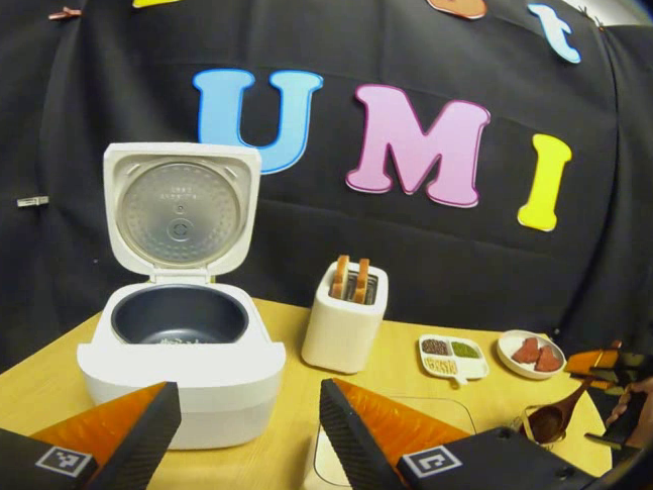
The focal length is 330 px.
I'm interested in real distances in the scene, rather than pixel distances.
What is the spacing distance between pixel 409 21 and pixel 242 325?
897 mm

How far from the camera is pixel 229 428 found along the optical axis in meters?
0.295

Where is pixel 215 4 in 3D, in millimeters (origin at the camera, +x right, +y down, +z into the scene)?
(-252, -777, 633)

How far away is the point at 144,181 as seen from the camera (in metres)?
0.411

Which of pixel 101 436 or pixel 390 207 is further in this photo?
pixel 390 207

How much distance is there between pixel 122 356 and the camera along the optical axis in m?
0.250

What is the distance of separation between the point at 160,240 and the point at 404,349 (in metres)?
0.559

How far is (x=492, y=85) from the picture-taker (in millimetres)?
693

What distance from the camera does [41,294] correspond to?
0.713 metres

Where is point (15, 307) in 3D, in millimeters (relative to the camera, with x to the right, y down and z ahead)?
(-901, 228, 609)

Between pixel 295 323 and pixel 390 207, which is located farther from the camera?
pixel 390 207

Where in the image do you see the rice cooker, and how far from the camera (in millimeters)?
(181, 365), 266 millimeters

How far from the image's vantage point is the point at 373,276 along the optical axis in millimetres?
653

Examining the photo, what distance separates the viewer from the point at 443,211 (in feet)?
2.598

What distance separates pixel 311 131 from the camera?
0.751 metres

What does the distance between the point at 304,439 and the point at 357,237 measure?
54.8 cm

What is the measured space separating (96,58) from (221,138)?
1.711 ft

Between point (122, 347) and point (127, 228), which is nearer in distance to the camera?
point (122, 347)
